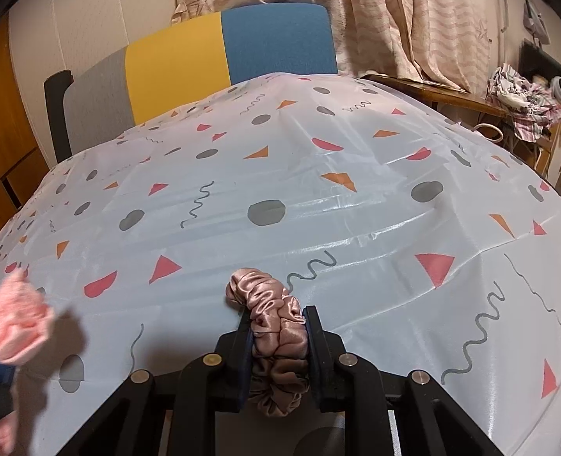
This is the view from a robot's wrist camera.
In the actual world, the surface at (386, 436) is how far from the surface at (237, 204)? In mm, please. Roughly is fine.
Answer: The segment joining the surface at (386, 436) and the surface at (237, 204) has a length of 194 mm.
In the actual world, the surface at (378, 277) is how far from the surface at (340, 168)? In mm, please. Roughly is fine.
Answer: The segment joining the surface at (378, 277) and the surface at (340, 168) has a length of 128 mm.
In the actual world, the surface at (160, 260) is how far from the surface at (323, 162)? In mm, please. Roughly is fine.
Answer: The segment joining the surface at (160, 260) and the surface at (323, 162) has a length of 177 mm.
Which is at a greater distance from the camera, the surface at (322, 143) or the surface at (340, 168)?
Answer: Between the surface at (322, 143) and the surface at (340, 168), the greater distance from the camera belongs to the surface at (322, 143).
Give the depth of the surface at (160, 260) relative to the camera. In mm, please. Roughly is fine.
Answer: Measured from the camera, the surface at (160, 260) is 168 mm away.
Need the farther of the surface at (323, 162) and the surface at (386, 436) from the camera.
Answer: Of the surface at (323, 162) and the surface at (386, 436), the one sitting further away is the surface at (323, 162).
